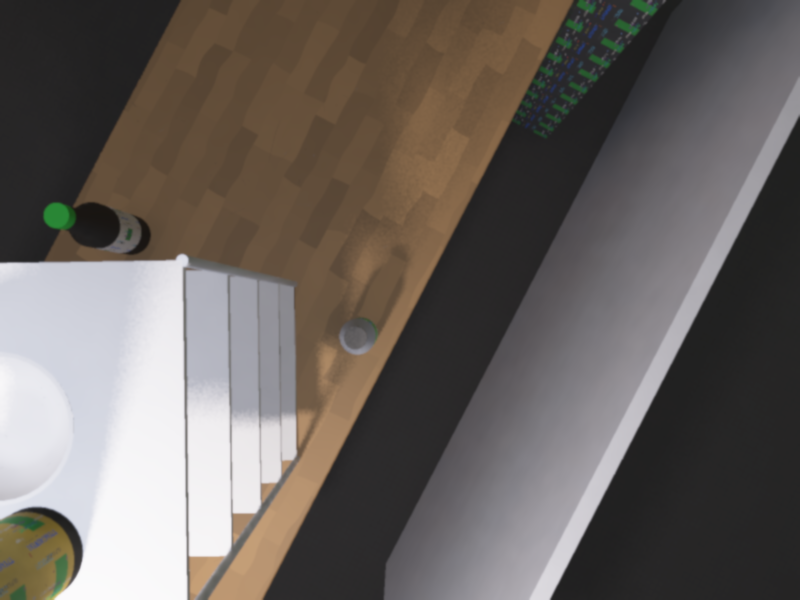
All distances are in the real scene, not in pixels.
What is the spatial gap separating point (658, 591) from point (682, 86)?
1313 mm

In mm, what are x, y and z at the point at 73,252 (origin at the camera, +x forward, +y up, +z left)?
(1064, 72, 494)

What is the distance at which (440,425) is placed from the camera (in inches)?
74.19

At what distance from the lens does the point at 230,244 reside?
3.491 ft

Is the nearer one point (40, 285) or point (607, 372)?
point (40, 285)

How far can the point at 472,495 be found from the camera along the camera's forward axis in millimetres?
1317

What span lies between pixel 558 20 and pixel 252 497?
0.812 metres

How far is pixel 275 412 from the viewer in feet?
3.014

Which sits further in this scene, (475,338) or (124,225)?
(475,338)

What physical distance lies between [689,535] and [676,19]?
1.342 m

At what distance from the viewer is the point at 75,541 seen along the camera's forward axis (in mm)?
506

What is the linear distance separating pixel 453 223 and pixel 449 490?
0.725 m

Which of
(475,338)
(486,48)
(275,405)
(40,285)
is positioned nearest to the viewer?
(40,285)

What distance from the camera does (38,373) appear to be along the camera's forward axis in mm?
499

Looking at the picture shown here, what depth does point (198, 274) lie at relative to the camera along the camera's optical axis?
0.651 meters

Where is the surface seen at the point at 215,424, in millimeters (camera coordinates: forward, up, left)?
(650, -115, 171)

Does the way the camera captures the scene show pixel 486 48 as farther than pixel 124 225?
Yes

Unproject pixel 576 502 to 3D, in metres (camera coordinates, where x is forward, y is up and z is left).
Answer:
(0.805, -0.232, -0.202)

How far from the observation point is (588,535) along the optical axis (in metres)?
1.881

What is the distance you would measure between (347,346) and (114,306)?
451mm

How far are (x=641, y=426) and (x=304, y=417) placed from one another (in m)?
1.152

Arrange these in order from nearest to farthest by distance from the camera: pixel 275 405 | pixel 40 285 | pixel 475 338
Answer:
pixel 40 285 < pixel 275 405 < pixel 475 338

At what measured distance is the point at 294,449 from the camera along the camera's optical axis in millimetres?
1053
